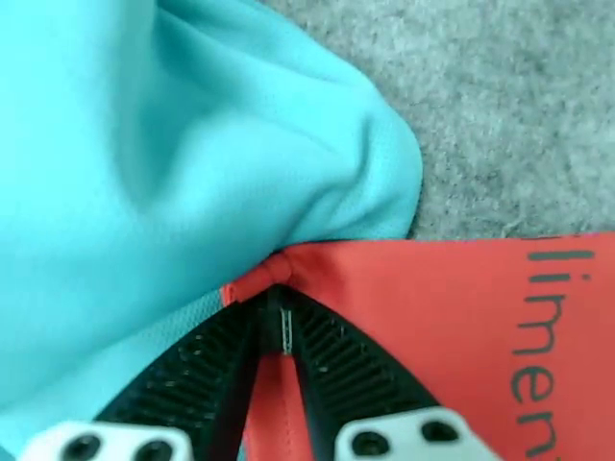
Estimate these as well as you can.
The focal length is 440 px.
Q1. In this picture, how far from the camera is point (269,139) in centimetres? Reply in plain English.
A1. It's 11.5 cm away.

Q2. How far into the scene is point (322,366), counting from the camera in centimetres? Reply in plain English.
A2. That's 9.6 cm.

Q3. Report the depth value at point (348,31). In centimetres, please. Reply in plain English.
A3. Estimated at 13.4 cm.

